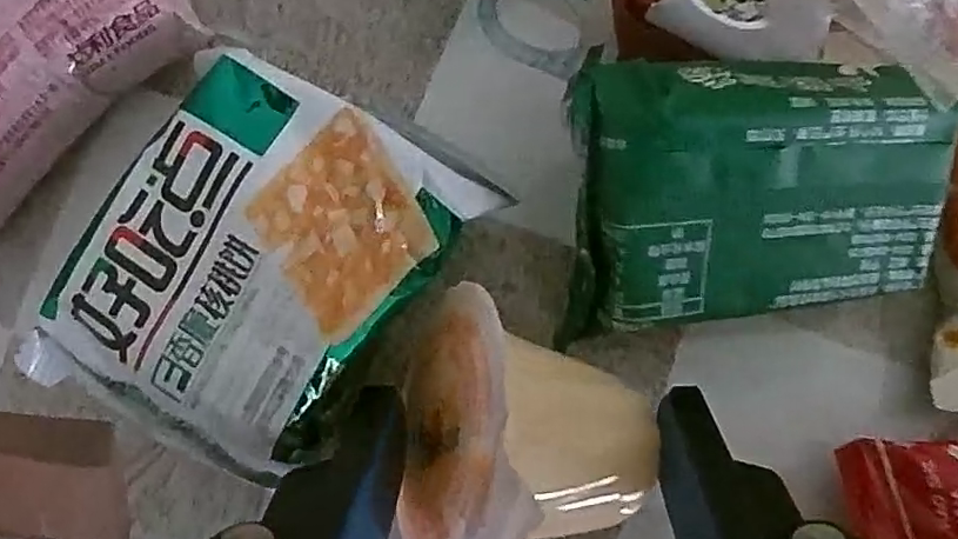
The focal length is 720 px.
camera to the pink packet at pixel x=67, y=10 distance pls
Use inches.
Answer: About 4.4 in from the camera.
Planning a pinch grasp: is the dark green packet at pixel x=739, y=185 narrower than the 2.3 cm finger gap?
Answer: No.
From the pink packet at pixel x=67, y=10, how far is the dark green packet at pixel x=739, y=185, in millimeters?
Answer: I get 126 mm.
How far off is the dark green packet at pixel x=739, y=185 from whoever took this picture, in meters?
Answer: Depth: 0.116 m.
